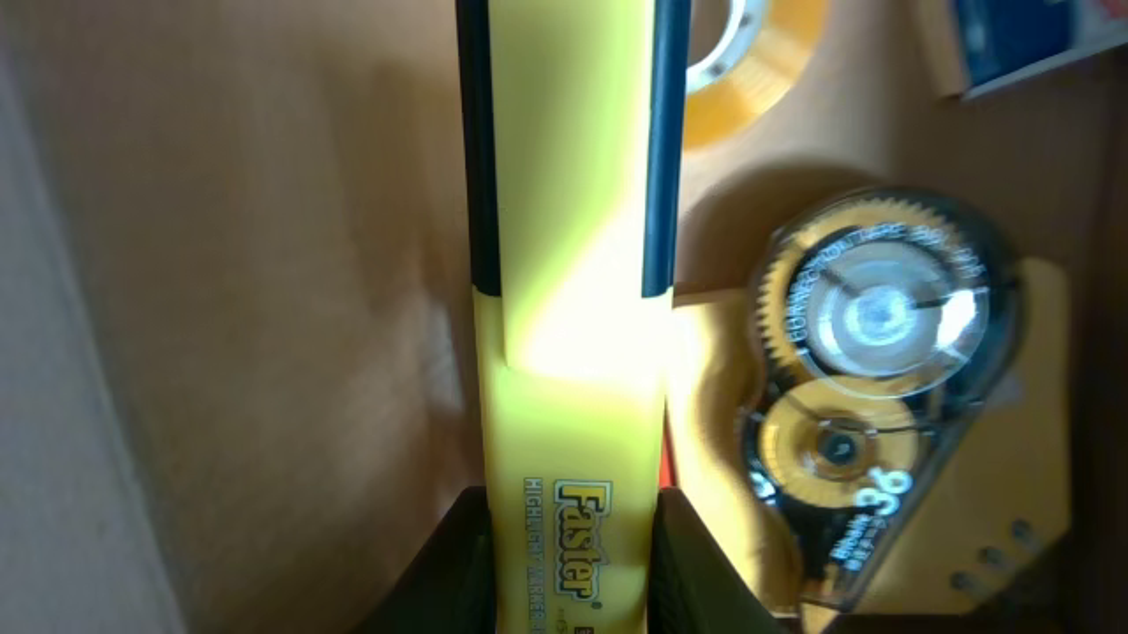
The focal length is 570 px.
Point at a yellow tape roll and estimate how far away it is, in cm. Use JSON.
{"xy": [762, 32], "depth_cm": 10.6}
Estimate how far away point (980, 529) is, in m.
0.123
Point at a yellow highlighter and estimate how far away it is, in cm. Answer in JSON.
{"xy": [573, 62], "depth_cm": 5.9}
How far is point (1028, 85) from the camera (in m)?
0.111
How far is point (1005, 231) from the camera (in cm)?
11.9
